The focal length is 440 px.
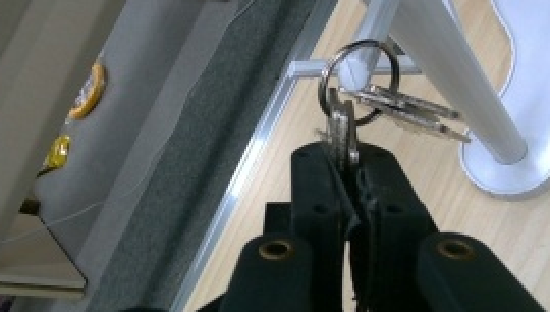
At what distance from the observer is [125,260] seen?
136.1 centimetres

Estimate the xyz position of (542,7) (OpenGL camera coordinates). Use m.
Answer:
(0.168, 0.094, -0.264)

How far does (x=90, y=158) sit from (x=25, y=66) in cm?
60.4

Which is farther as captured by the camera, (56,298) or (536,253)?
(56,298)

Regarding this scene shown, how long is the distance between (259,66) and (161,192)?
0.480 metres

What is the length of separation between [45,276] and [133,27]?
0.983 meters

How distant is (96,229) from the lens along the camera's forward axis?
149.7 centimetres

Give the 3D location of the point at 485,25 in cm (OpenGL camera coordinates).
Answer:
(14.7, 9.1, -29.6)

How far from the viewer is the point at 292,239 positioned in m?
0.075

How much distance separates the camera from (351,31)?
357 millimetres

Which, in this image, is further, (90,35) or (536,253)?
(90,35)

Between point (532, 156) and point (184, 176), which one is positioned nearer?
point (532, 156)

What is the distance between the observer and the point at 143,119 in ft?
5.051

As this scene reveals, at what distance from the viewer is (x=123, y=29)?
1.842 meters

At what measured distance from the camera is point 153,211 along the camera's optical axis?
1.352 meters

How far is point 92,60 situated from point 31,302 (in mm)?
934

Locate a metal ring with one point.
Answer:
(361, 64)

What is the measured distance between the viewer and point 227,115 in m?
1.291
